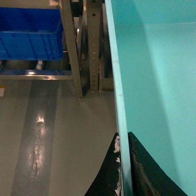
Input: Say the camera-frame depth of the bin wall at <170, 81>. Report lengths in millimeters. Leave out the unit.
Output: 185
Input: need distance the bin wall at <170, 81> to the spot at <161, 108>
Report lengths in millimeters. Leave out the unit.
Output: 35
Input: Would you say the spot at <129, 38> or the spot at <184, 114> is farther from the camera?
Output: spot at <129, 38>
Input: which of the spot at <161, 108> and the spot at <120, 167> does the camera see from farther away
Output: spot at <161, 108>
